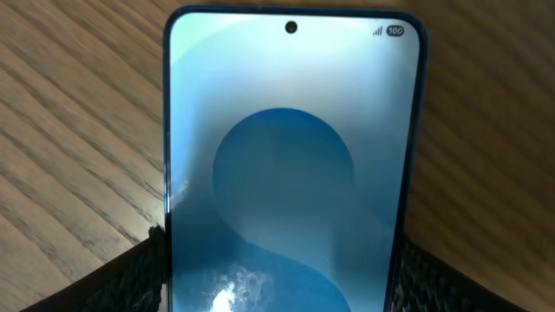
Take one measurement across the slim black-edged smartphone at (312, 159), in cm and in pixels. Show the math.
True span ≈ 7.5 cm
Opposite edges: (165, 159), (410, 159)
Span in pixels = 410 − 165 = 245 px
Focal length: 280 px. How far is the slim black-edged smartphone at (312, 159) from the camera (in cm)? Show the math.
Depth = focal length × true span / span in pixels = 280 × 7.5 / 245 = 8.6 cm
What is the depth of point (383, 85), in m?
0.080
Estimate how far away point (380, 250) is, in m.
0.088
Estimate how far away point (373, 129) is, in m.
0.082
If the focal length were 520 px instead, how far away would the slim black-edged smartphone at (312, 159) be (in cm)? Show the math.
Depth = focal length × true span / span in pixels = 520 × 7.5 / 245 = 15.9 cm
